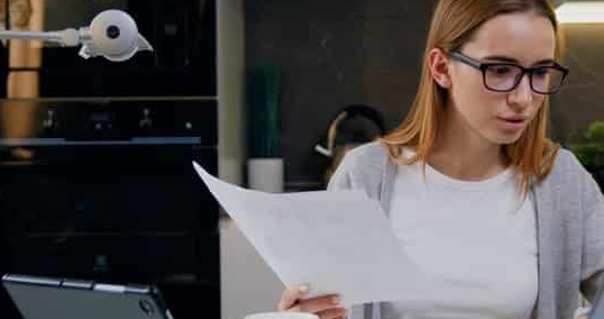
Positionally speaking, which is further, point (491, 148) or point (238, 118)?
point (238, 118)

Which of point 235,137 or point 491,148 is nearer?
point 491,148

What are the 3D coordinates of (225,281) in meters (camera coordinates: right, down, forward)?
(-0.22, 0.35, 3.31)

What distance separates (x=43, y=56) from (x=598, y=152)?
1684 mm

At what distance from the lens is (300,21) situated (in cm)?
389

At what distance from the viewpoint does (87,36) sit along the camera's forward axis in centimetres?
133

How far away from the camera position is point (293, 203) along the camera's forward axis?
56.4 inches

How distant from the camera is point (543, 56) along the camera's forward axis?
1864 mm

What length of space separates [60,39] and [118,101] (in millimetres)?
2084

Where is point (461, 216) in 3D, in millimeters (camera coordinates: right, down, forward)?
(280, 99, 1991)

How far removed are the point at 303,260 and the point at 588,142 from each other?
86.6 inches

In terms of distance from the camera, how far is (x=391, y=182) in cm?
205

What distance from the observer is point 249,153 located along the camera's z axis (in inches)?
152

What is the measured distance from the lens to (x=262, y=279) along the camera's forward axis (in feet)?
10.9

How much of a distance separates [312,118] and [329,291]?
2.35m

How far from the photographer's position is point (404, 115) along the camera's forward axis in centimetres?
390

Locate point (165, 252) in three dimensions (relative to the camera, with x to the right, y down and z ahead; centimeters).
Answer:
(-40, 27, 340)

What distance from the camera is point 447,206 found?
6.58ft

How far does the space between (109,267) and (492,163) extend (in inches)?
66.3

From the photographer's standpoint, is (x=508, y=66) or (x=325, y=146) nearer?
(x=508, y=66)

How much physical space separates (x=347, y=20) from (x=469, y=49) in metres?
1.99
